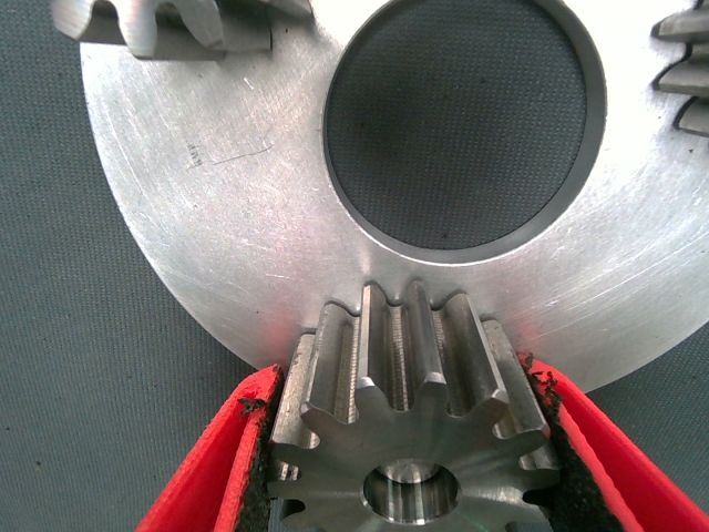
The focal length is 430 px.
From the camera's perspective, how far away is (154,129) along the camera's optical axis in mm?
78

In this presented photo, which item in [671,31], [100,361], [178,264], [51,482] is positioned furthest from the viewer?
[51,482]

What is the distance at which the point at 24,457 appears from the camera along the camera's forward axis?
0.425 ft

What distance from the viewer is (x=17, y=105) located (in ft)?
0.283

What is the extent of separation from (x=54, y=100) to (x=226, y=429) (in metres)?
0.074

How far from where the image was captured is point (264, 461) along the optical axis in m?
0.073

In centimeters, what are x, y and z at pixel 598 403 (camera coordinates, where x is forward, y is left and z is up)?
(11.3, -6.3, -3.9)

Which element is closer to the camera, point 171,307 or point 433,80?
point 433,80

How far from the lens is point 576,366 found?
98 millimetres

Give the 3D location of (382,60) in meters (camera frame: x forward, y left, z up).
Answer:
(0.078, -0.004, 0.037)

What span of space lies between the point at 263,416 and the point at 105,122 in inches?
2.42

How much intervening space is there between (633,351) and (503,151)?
56 millimetres

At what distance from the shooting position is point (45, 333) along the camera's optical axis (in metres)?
0.110

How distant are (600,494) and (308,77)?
0.266ft

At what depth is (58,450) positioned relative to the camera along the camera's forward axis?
0.420 ft

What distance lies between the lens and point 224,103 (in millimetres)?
76

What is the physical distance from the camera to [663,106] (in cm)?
7.5

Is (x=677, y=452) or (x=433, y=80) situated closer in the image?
(x=433, y=80)

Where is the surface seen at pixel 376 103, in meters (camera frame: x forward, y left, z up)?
(0.081, -0.003, 0.030)

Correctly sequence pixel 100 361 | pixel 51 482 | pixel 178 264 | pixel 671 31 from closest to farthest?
1. pixel 671 31
2. pixel 178 264
3. pixel 100 361
4. pixel 51 482

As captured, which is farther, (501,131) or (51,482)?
(51,482)

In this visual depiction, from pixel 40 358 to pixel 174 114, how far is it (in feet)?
0.273
